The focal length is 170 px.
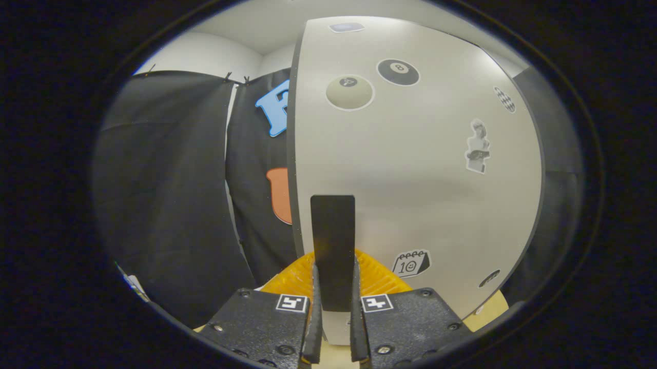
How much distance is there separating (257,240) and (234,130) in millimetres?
729

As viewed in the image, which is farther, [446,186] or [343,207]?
[446,186]

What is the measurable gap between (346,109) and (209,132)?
0.86 m

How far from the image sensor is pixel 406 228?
6.44 inches

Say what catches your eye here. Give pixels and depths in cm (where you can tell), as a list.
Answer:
- shoe cabinet door (410,169): 15.6 cm
- black booth cloth (164,195)
- pale ball (349,92): 15.8 cm
- eight-ball (398,72): 14.2 cm
- calendar sticker (411,264): 16.6 cm

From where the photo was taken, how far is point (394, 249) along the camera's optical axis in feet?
0.55

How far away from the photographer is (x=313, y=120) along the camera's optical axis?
172 mm

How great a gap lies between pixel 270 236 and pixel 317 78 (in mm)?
825

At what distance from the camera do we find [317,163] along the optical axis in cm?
17.5

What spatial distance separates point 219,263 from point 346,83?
1.01 m

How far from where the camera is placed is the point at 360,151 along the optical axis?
0.540 ft

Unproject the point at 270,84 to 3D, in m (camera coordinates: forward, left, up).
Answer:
(0.764, 0.381, 0.709)

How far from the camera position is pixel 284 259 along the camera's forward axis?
2.545 feet

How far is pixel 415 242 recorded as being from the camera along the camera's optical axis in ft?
0.54

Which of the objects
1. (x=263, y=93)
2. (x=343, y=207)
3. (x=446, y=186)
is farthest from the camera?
(x=263, y=93)

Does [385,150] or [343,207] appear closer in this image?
[343,207]

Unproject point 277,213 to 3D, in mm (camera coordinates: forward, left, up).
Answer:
(763, 269, -154)

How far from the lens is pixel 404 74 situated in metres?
0.14
